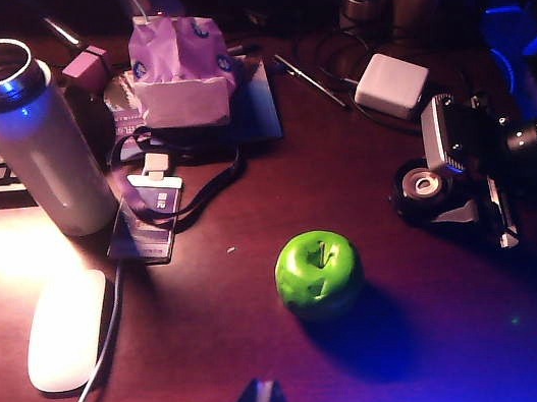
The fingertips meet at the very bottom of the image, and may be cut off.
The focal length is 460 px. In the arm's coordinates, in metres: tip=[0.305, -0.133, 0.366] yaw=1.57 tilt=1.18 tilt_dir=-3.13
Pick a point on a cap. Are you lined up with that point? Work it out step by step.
Cap: pixel (422, 186)
Where the gripper would land if lowered vertically: below the picture
Offset right in the picture ≈ 0.119 m
Offset up in the picture ≈ 0.290 m
Picture right, in the arm's axes = (cos(yaw), sin(yaw)) = (cos(1.57), sin(1.57)) = (0.001, 1.000)
Picture up, in the arm's axes = (-sin(yaw), cos(yaw)) = (-1.000, 0.001)
Move = offset right × picture right + offset up × picture up = 0.119 × (0.001, 1.000) + 0.290 × (-1.000, 0.001) = (-0.290, 0.119) m
Goal = tip + move = (0.305, -0.133) + (-0.290, 0.119) = (0.015, -0.014) m
Distance to move = √((-0.290)² + 0.119²) = 0.313 m
Lined up (within 0.02 m)? 0.313 ≥ 0.02, so no
